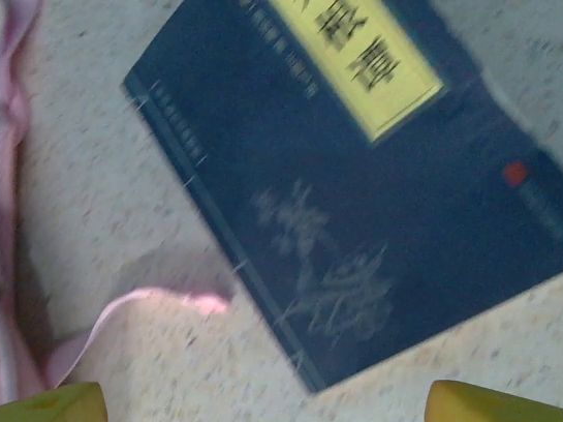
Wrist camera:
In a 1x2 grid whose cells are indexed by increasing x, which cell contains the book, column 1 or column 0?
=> column 1
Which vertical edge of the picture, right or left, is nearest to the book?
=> right
